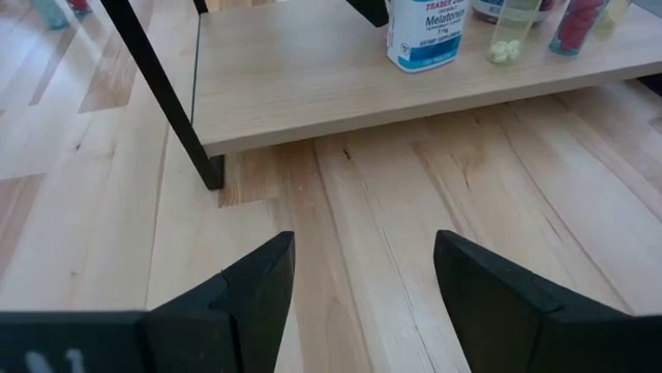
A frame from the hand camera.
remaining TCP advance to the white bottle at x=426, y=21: 15.7 centimetres.
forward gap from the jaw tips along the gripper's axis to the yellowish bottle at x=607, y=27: 21.7 centimetres.
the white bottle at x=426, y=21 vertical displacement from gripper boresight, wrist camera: 8.1 centimetres up.
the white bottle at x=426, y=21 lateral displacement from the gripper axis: 4.8 centimetres right.
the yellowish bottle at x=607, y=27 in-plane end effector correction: 21.5 centimetres right, 8.3 centimetres up.
